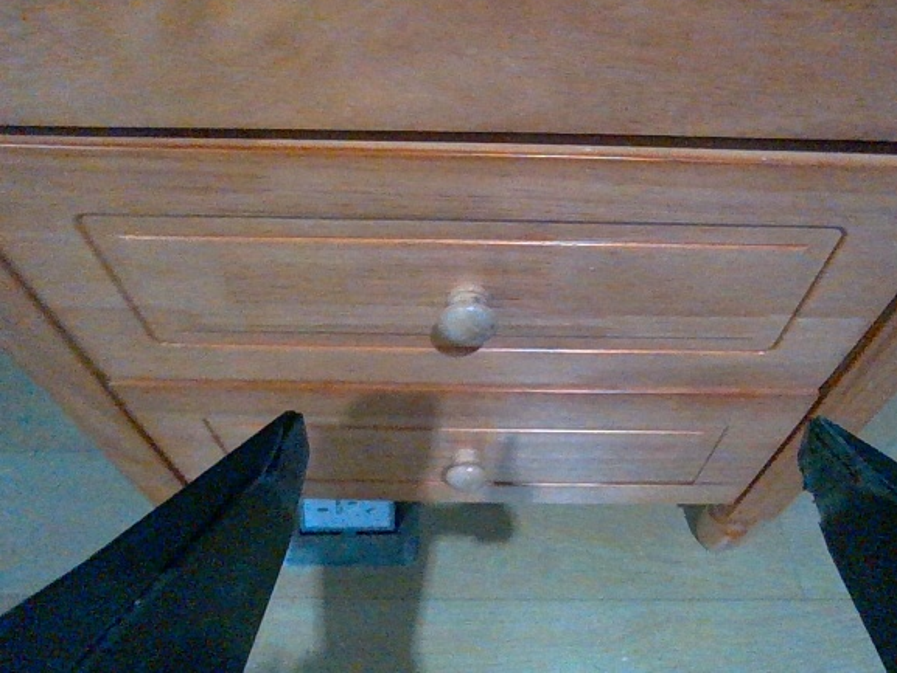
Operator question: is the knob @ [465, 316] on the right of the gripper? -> No
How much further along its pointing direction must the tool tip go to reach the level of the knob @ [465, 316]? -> The knob @ [465, 316] is 13.1 cm ahead.
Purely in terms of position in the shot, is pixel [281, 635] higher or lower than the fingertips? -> Pixel [281, 635] is lower in the shot.
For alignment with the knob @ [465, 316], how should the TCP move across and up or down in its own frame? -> Move the gripper 2.1 cm left and 5.4 cm down.
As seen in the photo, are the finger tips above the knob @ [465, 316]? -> No.
